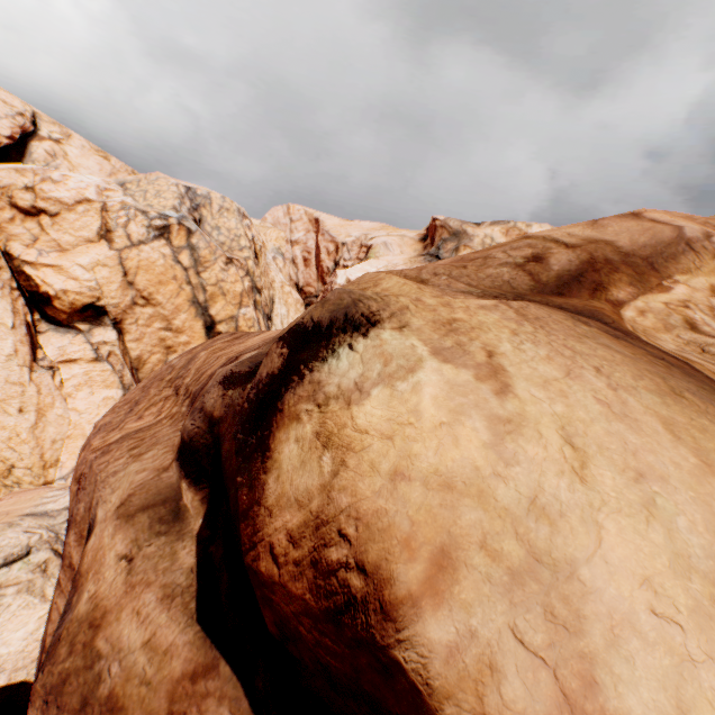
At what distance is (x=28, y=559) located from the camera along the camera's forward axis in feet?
43.2

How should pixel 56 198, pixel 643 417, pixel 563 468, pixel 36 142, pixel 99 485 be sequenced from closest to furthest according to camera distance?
1. pixel 563 468
2. pixel 643 417
3. pixel 99 485
4. pixel 56 198
5. pixel 36 142

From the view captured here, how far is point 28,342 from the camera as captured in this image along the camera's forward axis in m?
19.9

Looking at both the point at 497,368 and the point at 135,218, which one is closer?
the point at 497,368

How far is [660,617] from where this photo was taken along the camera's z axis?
1097 millimetres

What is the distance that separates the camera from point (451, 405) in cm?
170

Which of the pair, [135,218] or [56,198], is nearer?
[56,198]

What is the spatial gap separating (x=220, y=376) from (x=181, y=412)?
6.95 feet

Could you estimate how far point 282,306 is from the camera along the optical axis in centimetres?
4206

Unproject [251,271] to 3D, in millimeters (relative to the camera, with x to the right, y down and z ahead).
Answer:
(-9778, -7933, 33159)

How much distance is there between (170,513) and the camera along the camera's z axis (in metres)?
4.65

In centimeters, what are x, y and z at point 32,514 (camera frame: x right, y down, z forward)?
(-1305, 629, 1444)

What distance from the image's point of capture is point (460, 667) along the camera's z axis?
107cm

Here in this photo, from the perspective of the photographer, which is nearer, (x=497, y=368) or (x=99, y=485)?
(x=497, y=368)

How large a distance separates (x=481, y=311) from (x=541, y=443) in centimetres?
133

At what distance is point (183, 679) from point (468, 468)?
3287mm

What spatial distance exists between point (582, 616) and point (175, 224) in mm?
31255

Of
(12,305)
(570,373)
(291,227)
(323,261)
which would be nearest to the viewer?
(570,373)

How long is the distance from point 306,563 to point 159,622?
2944mm

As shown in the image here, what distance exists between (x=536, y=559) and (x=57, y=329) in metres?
28.5

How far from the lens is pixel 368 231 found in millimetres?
44715

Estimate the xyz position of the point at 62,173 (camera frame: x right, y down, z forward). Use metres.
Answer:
(-18.88, -11.77, 23.04)

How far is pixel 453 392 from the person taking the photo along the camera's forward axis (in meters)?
1.78
